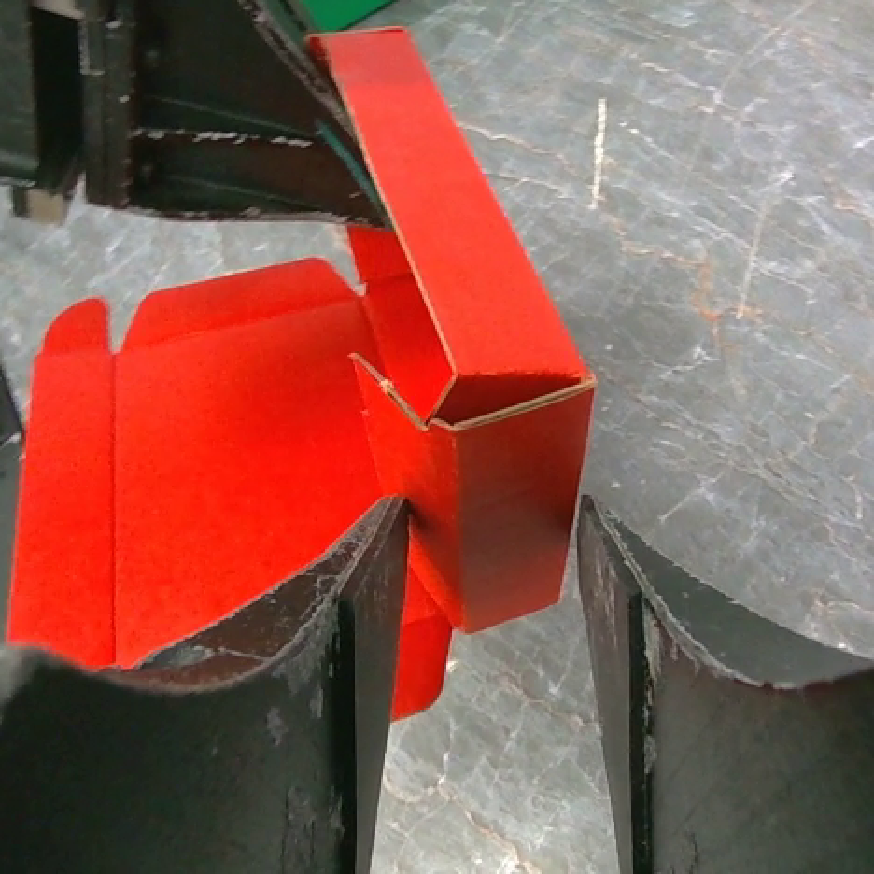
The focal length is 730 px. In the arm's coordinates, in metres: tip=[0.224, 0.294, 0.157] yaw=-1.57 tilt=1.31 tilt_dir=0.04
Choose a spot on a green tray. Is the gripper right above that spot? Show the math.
Green tray: at (344, 4)
Spot straight below the gripper: (490, 516)
Gap right in the image ≈ -0.102 m
Gap up in the image ≈ 0.342 m
Image right, in the arm's axes = (cos(yaw), sin(yaw)) = (cos(-1.57), sin(-1.57)) = (0.001, -1.000)
Image up, in the arm's axes = (-sin(yaw), cos(yaw)) = (1.000, 0.001)
Move = gap right * image right + gap up * image up = -0.102 * (0.001, -1.000) + 0.342 * (1.000, 0.001) = (0.342, 0.102) m
Target = tip + move = (0.224, 0.294) + (0.342, 0.102) = (0.566, 0.396) m
Distance to move = sqrt(0.342^2 + 0.102^2) = 0.357 m
Lined up (within 0.02 m)? 0.357 >= 0.02, so no
